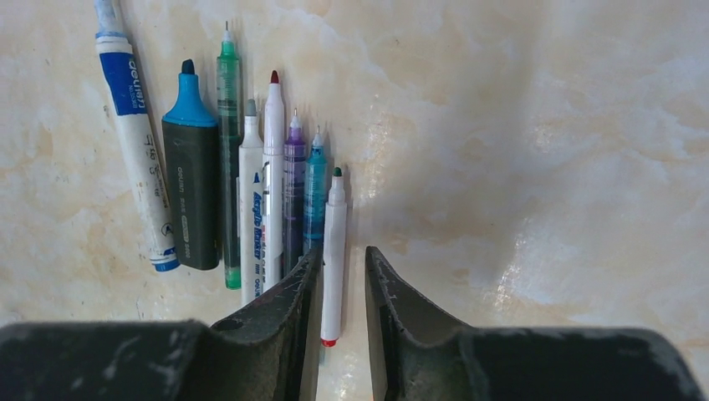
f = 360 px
[request] Estimate the camera's range to pixel 201,313.
[reply] 207 mm
[request] What's the range from the camera to pixel 319,186?
[reply] 154 mm
[request] In this picture, how far from the camera is pixel 327,130?
[reply] 153 mm
[request] So how far away from us is pixel 250,71 in this picture?
[reply] 157 mm
[request] What's the z-distance of pixel 230,225 from the camera?
[reply] 173 mm
